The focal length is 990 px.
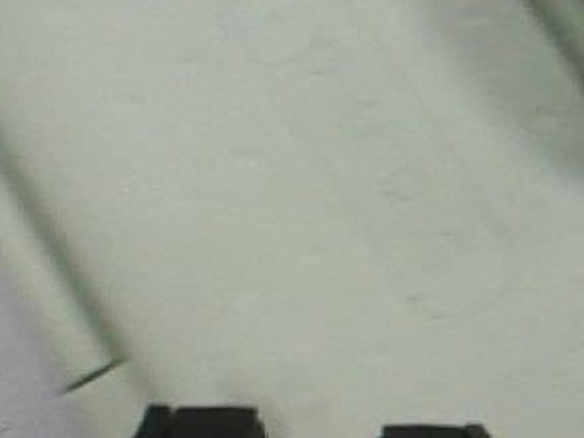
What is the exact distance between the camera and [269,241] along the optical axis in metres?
0.230

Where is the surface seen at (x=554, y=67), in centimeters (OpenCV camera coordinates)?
(5.9, -3.4, 22.1)

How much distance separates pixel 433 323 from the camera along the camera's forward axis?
0.723ft

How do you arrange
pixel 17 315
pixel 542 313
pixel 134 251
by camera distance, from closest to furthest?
pixel 542 313, pixel 134 251, pixel 17 315

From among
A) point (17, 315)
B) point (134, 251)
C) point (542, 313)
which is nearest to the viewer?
point (542, 313)

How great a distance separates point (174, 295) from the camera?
0.233 meters

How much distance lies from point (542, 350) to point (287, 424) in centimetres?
5.9

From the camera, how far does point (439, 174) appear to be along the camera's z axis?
8.81 inches

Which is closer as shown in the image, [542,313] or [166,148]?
[542,313]

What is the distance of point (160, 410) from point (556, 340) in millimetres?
124

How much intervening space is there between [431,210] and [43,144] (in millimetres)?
96

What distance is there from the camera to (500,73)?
0.224 meters

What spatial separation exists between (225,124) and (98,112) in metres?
0.032

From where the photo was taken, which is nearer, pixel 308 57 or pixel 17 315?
pixel 308 57

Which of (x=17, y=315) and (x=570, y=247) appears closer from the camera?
(x=570, y=247)

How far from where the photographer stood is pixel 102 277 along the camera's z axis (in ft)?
0.784

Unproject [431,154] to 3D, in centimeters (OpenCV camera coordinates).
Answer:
(3.2, -1.5, 22.5)

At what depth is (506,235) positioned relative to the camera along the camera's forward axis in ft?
0.719

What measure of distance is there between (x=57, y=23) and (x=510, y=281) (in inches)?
4.93

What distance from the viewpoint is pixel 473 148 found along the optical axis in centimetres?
22.3

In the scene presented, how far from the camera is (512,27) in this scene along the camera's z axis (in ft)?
0.736

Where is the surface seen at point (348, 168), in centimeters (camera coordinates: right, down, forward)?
(1.3, -1.2, 22.8)

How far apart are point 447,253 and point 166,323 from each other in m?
0.067
